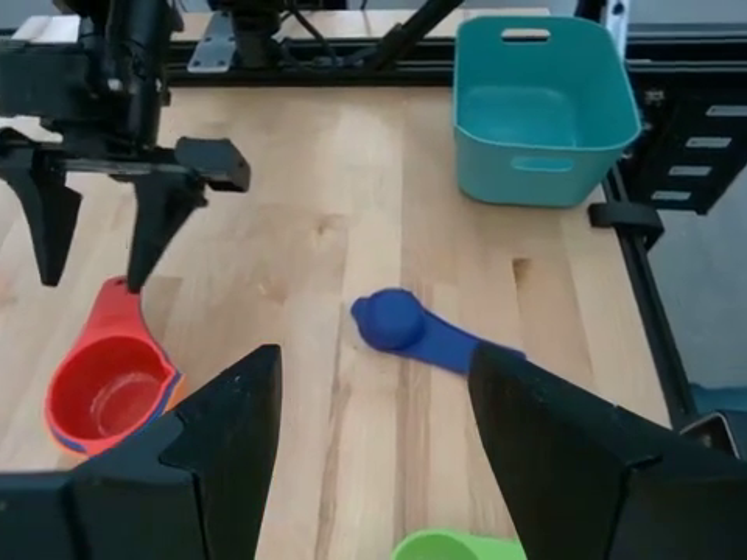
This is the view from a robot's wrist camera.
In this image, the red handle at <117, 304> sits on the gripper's left.
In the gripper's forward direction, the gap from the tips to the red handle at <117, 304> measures 24 centimetres.
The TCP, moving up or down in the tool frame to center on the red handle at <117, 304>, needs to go 8 centimetres down.
